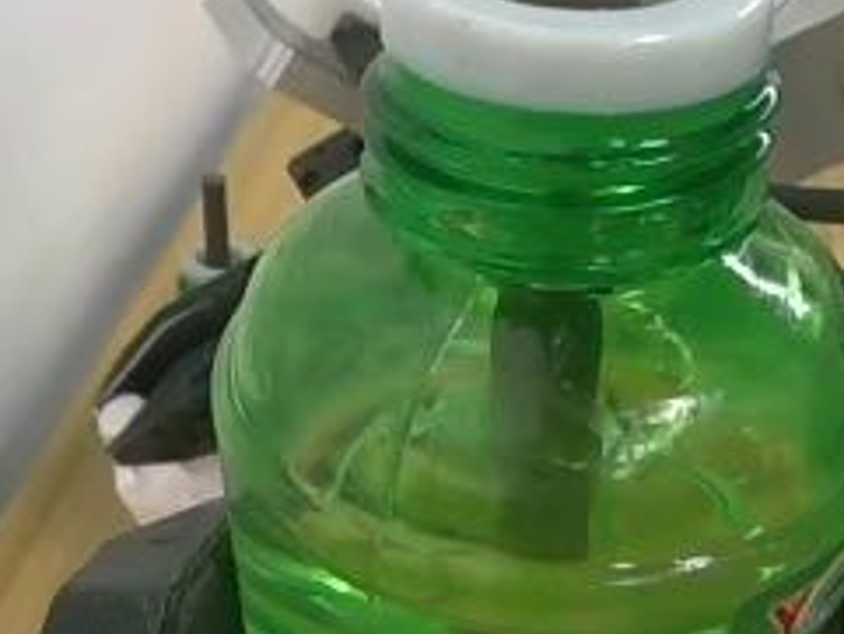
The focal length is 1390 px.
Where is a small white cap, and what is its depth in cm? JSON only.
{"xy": [457, 26], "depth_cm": 7.1}
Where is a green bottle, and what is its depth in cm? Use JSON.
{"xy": [548, 401], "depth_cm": 7.8}
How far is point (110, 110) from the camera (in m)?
0.464
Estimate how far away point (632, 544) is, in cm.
8.0
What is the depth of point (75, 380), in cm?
46.9
